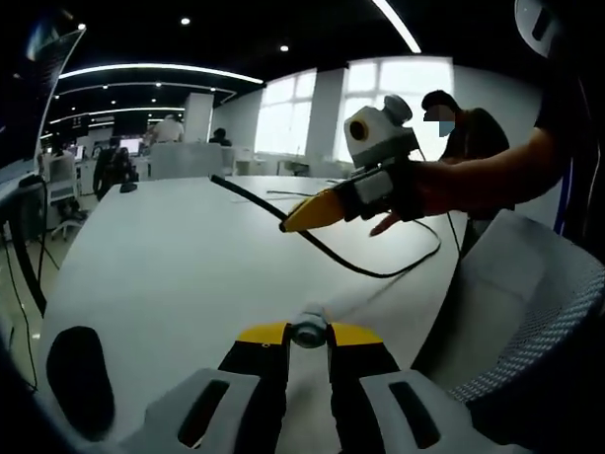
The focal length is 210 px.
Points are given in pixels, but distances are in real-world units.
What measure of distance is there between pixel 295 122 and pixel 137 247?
399.2cm

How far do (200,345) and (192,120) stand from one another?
634.3cm

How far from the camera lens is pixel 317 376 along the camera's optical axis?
5.37 inches

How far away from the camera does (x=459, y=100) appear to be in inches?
64.65

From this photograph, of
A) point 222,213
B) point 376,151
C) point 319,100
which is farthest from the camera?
point 319,100

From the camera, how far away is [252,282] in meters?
0.252

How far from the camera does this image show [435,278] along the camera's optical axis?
305 millimetres

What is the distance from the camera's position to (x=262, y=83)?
13.621 ft

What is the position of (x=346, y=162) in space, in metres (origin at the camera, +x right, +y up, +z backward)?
(0.669, 0.983, -3.021)

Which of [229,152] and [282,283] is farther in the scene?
[229,152]

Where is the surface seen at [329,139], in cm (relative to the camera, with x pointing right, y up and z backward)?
(42.3, 141.0, -315.3)

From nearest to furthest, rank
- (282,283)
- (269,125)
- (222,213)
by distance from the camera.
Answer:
(282,283) → (222,213) → (269,125)

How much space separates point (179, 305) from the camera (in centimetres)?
18.6

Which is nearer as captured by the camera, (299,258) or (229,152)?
(299,258)

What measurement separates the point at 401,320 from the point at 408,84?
3086mm

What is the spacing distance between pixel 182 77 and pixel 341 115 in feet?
13.918

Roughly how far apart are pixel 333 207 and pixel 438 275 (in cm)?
29.0

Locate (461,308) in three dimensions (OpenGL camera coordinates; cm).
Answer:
(20.7, -10.6, -20.0)

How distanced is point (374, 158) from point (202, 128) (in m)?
6.323

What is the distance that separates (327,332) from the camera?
0.341ft

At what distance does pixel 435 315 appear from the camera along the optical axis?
214mm

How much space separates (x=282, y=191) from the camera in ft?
2.808

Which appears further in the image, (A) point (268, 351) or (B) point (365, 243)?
(B) point (365, 243)
